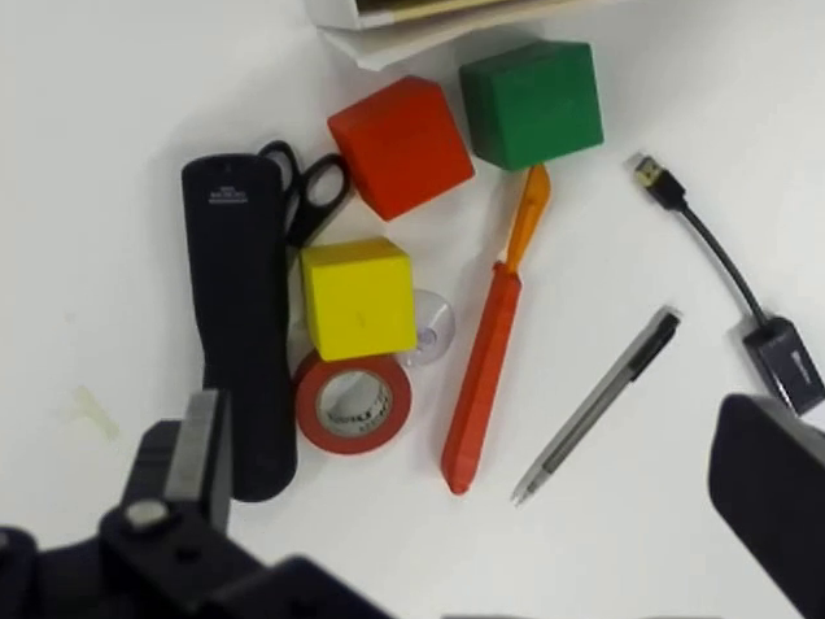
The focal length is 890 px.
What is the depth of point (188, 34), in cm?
43.3
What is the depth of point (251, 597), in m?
0.093
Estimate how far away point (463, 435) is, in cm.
50.7
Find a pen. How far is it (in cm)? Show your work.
Position in the image: (594, 410)
Edge pixels: (515, 503), (676, 310)
Span in pixels = √((676 − 515)² + (503 − 310)²) = 251 px
Real span ≈ 14.9 cm
Depth = focal length × real span ÷ span in pixels = 890 × 14.9 ÷ 251 = 52.8 cm
